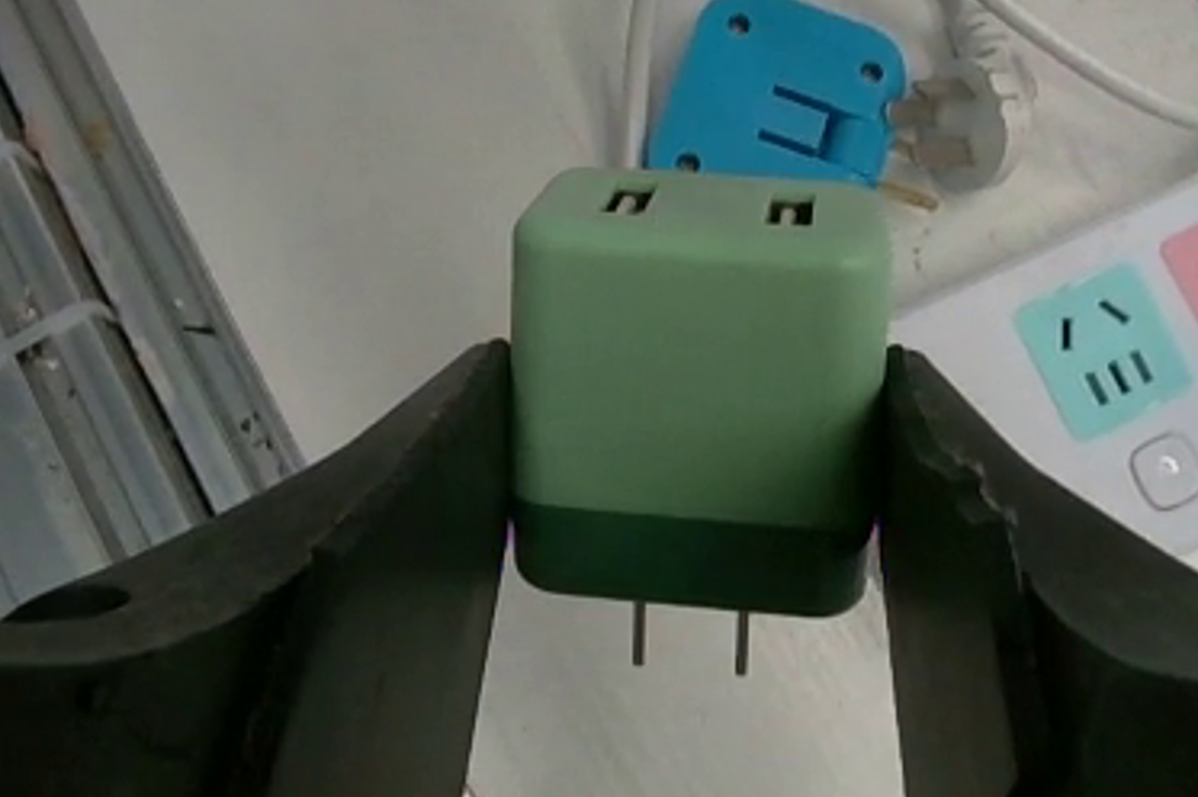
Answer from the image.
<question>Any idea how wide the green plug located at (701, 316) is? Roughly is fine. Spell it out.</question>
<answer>Four centimetres</answer>
